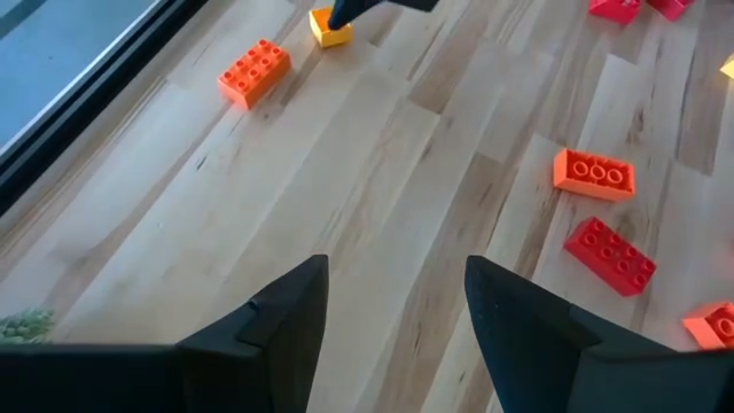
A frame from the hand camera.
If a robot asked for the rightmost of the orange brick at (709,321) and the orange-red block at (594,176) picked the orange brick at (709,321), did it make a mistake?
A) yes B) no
B
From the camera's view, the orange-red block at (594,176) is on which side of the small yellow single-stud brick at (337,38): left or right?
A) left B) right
B
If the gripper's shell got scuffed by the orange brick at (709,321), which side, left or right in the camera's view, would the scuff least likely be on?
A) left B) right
A
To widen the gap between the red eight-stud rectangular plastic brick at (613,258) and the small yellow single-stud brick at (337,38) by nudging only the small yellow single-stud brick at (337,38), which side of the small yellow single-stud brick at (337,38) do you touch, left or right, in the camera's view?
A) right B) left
A
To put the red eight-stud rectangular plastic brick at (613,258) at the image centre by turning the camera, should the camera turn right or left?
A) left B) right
B
